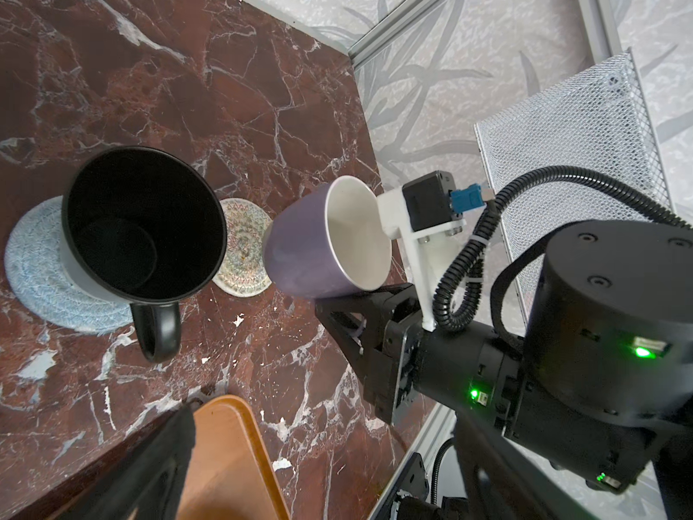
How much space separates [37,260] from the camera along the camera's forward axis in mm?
191

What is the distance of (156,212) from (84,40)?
6.61 inches

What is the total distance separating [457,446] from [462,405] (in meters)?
0.09

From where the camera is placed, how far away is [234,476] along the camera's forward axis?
0.28m

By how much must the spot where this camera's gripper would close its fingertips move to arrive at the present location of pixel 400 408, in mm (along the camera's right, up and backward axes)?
(43, -39, -98)

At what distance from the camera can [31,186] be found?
0.20 metres

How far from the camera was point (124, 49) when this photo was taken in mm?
265

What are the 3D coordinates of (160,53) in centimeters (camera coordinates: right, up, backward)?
(-19.7, 20.4, -29.2)

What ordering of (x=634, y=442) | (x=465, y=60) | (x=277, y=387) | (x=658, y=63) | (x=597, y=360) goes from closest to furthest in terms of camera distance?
(x=597, y=360)
(x=634, y=442)
(x=277, y=387)
(x=658, y=63)
(x=465, y=60)

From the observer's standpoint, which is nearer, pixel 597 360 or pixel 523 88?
pixel 597 360

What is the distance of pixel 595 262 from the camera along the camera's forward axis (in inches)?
4.71

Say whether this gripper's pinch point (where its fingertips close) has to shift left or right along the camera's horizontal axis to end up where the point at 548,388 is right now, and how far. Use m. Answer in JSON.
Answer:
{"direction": "right", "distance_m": 0.100}

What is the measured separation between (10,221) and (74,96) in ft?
0.37

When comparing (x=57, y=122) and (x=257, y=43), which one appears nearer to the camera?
(x=57, y=122)

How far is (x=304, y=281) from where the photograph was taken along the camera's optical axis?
236 mm

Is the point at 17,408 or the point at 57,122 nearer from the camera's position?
the point at 17,408

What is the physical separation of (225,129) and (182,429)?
33.5 centimetres

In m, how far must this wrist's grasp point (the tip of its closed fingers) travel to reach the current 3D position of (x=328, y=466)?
0.34

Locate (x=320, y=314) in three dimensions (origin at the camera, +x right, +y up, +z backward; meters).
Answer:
(-0.024, -0.045, -0.258)

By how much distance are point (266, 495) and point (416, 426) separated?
1.121 ft

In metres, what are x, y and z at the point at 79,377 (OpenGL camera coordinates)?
(-0.199, -0.082, -0.202)

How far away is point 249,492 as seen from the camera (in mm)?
283

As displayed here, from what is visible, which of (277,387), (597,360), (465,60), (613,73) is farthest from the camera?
(465,60)

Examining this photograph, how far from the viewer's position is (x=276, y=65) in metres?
0.43

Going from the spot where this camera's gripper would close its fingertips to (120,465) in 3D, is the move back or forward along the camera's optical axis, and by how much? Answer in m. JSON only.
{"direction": "back", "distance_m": 0.029}

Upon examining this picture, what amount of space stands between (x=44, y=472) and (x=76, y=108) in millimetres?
259

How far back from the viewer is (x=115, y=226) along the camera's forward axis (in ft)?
0.73
